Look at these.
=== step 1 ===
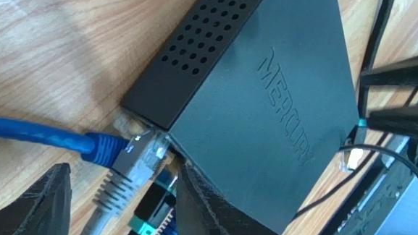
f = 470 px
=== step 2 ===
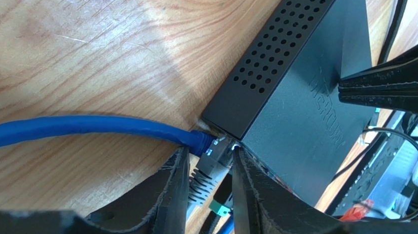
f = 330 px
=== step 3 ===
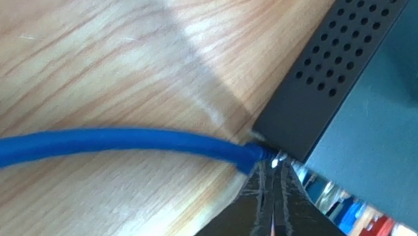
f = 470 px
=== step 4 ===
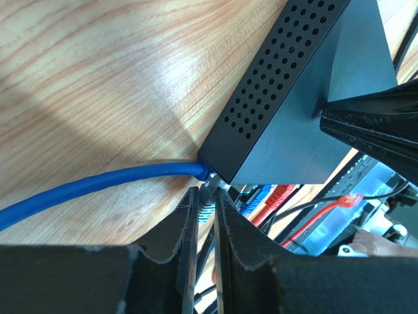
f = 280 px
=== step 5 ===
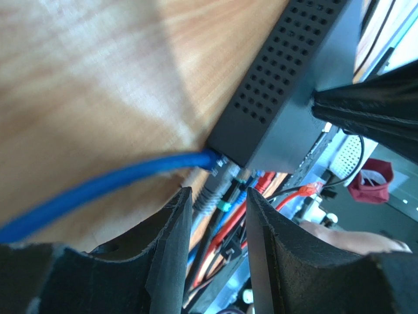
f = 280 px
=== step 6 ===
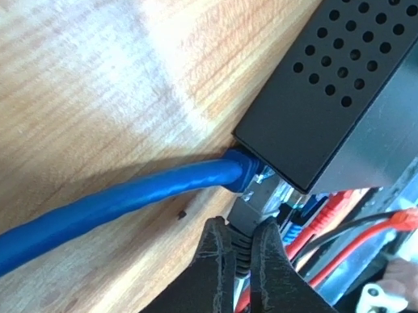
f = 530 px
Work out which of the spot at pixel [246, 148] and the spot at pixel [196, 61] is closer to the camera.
spot at pixel [196, 61]
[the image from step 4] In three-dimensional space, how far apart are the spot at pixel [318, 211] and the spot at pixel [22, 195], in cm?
39.6
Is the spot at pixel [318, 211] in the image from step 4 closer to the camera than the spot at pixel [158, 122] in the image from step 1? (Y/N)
N
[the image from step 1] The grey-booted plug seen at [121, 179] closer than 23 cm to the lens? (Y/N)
Y
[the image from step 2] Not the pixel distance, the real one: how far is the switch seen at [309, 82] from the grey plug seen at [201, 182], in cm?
7.1
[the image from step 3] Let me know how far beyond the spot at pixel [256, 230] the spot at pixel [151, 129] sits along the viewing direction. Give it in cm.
4.3
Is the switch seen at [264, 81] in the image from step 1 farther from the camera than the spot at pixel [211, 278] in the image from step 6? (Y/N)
Y
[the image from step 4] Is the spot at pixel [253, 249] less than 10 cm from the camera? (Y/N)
Y
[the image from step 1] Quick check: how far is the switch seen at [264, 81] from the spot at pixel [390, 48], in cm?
21.9
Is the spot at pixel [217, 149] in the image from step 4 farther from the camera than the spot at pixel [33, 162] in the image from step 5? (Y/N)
Y
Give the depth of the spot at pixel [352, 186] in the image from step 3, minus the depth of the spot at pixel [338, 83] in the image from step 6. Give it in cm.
4.0
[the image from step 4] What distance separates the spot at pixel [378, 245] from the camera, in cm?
82.1
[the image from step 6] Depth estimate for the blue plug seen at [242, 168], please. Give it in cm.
13.7
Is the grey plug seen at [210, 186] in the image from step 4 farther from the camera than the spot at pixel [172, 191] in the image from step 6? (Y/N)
Y
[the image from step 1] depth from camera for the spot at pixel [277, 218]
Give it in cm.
26.9
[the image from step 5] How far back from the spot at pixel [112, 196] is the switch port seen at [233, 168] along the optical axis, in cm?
3.7
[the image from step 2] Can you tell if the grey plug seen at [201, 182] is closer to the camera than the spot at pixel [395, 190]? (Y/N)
Y
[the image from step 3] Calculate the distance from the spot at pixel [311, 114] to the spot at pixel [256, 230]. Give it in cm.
6.3
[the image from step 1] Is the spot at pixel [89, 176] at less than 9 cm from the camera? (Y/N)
N
